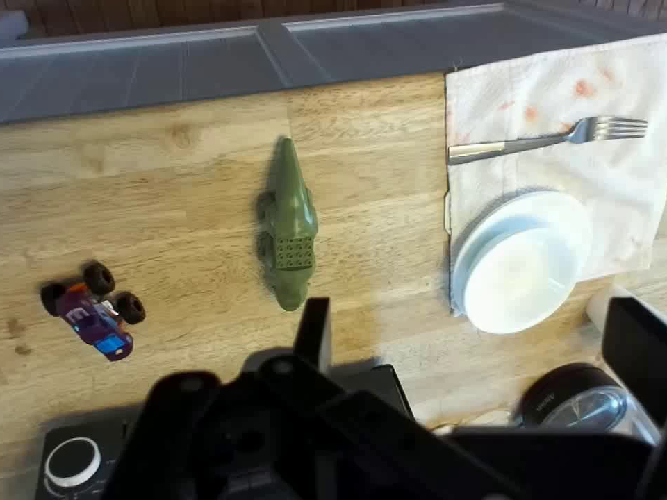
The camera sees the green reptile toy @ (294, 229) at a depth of 17 inches.
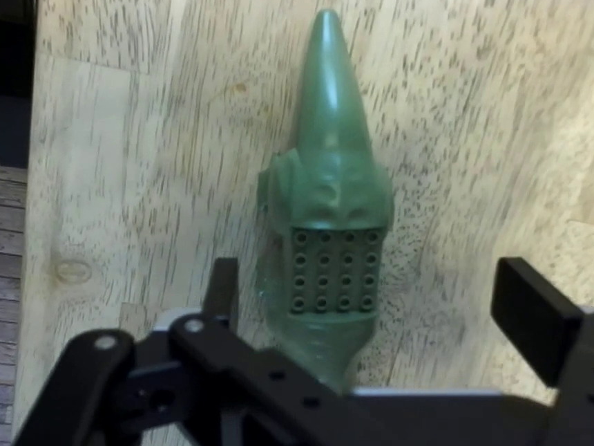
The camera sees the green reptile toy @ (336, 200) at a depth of 6 inches.
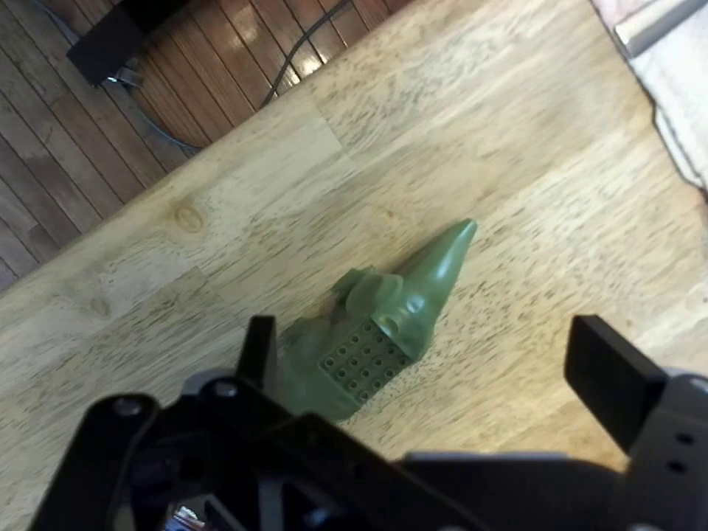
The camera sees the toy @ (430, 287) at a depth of 10 inches.
